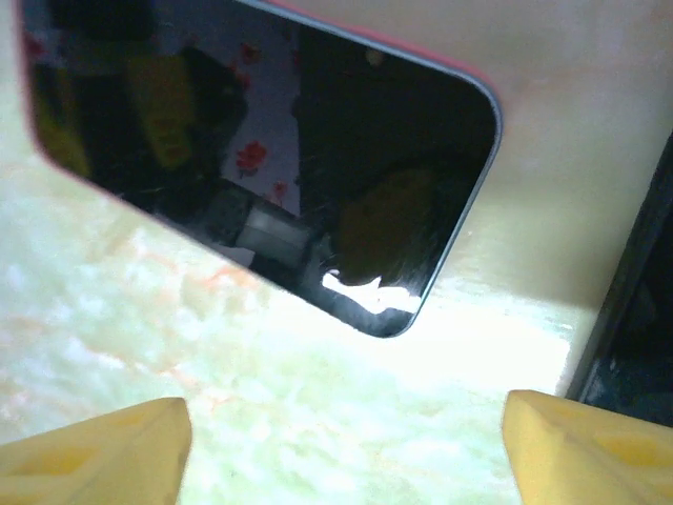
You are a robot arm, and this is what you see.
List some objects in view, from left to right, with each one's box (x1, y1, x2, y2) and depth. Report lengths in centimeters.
black smartphone: [23, 0, 499, 337], 11.3 cm
black smartphone: [567, 134, 673, 427], 10.2 cm

